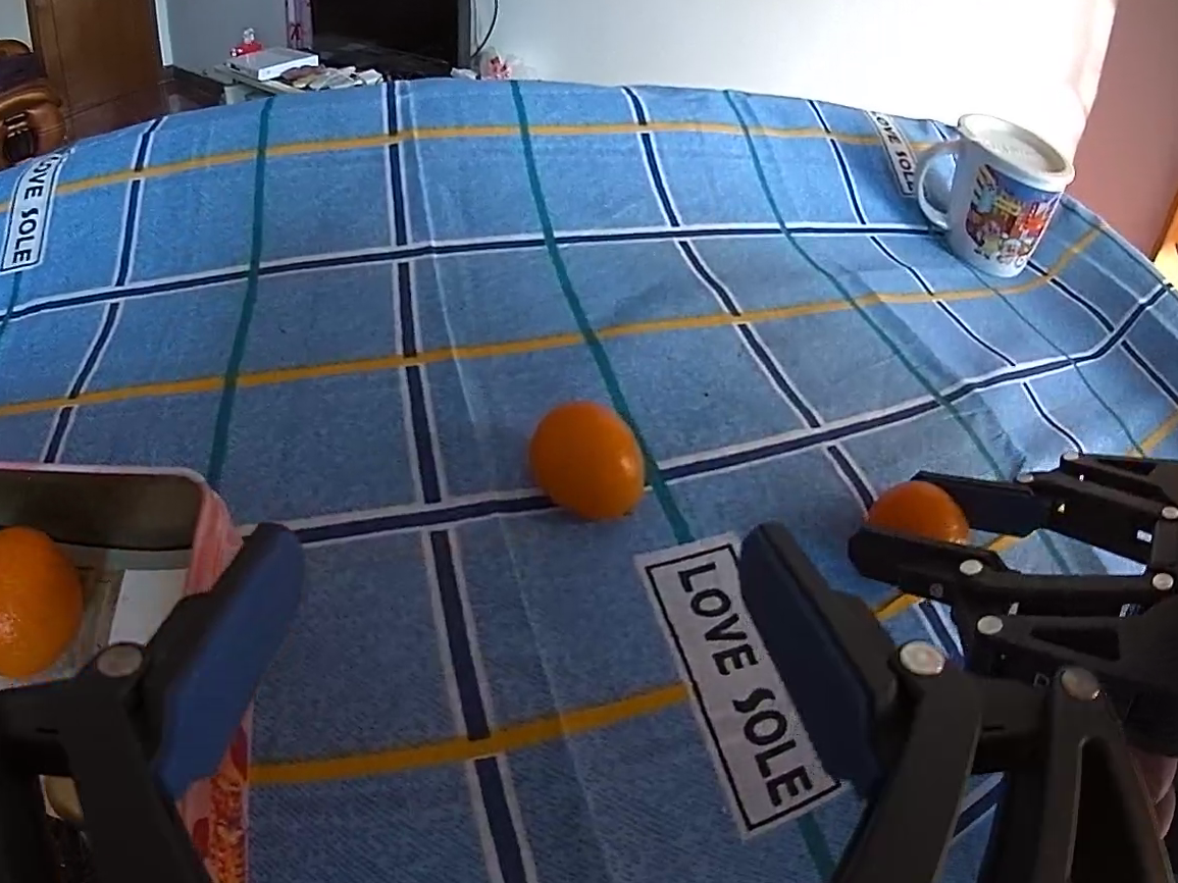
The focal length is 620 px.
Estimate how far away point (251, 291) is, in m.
0.287
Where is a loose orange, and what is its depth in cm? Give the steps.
Position in the image: (584, 473)
Opposite edges: (542, 416), (634, 508)
Size in pixels = √((634 - 542)² + (508 - 416)²) = 130 px
Physical size ≈ 4.2 cm
Depth = focal length · physical size / size in pixels = 620 · 4.2 / 130 = 20.0 cm
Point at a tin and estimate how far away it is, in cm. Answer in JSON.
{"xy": [24, 481], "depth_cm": 14.5}
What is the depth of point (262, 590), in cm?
9.4
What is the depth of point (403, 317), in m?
0.279
